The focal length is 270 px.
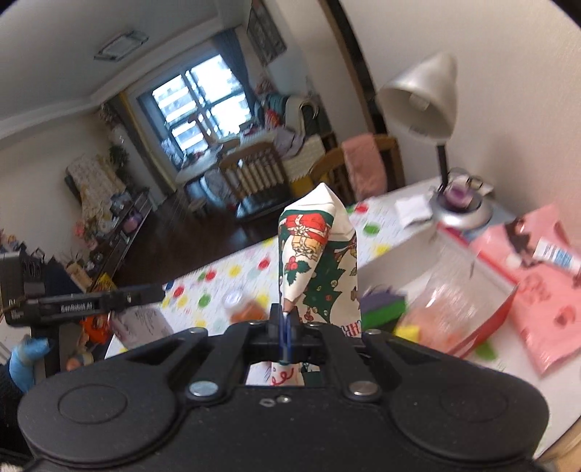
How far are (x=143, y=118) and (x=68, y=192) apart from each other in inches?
87.81

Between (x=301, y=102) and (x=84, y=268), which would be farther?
(x=84, y=268)

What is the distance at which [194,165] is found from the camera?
3.80 metres

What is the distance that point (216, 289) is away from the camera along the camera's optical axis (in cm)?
75.0

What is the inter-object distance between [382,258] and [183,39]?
461.0cm

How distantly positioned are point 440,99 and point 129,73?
486.7cm

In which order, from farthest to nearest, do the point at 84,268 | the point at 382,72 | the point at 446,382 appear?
the point at 84,268 > the point at 382,72 > the point at 446,382

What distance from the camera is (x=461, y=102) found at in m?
0.56

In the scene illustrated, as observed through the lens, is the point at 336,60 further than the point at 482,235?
Yes

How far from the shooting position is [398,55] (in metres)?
0.70

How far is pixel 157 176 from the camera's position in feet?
14.90

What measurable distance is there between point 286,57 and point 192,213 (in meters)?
2.36

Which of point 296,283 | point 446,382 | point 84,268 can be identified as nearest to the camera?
point 446,382

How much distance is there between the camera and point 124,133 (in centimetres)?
397.0

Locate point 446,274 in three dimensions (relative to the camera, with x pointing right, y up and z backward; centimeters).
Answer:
(32.6, -5.5, -48.2)

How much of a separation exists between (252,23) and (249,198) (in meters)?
2.44

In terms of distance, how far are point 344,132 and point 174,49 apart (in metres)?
3.33

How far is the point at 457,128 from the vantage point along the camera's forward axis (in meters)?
0.64

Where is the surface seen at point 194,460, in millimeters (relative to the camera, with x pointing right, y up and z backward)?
(-16, -37, -35)

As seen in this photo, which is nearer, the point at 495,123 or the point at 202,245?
the point at 495,123

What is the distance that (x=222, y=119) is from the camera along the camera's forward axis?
4.53m

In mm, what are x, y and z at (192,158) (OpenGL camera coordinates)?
(-1518, 1436, -4033)

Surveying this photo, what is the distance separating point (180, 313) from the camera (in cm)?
73.2
